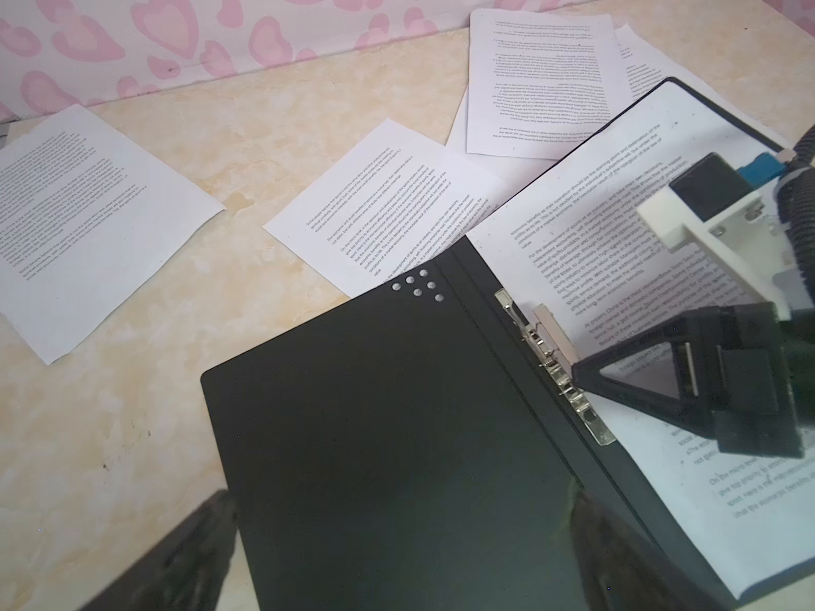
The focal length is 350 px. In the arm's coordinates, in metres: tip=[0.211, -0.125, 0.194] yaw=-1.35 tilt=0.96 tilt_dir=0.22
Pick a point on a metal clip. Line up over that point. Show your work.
Metal clip: pixel (601, 434)
Where the gripper would land: (398, 512)
Gap right in the image ≈ 0.152 m
Gap up in the image ≈ 0.046 m
Image right, in the arm's axes = (cos(yaw), sin(yaw)) = (cos(-1.35), sin(-1.35)) = (0.219, -0.976)
Image up, in the arm's axes = (-sin(yaw), cos(yaw)) = (0.976, 0.219)
Move = gap right × image right + gap up × image up = 0.152 × (0.219, -0.976) + 0.046 × (0.976, 0.219) = (0.078, -0.138) m
New position = tip + move = (0.211, -0.125) + (0.078, -0.138) = (0.289, -0.263) m
Length of the move = √(0.078² + (-0.138)²) = 0.159 m
Already lined up (within 0.02 m)? 0.159 ≥ 0.02, so no
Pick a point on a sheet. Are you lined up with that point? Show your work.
Sheet: pixel (404, 196)
Where the gripper would land: (398, 512)
Gap right in the image ≈ 0.009 m
Gap up in the image ≈ 0.287 m
Image right, in the arm's axes = (cos(yaw), sin(yaw)) = (cos(-1.35), sin(-1.35)) = (0.219, -0.976)
Image up, in the arm's axes = (-sin(yaw), cos(yaw)) = (0.976, 0.219)
Move = gap right × image right + gap up × image up = 0.009 × (0.219, -0.976) + 0.287 × (0.976, 0.219) = (0.282, 0.054) m
New position = tip + move = (0.211, -0.125) + (0.282, 0.054) = (0.493, -0.071) m
Length of the move = √(0.282² + 0.054²) = 0.287 m
Lined up (within 0.02 m)? 0.287 ≥ 0.02, so no
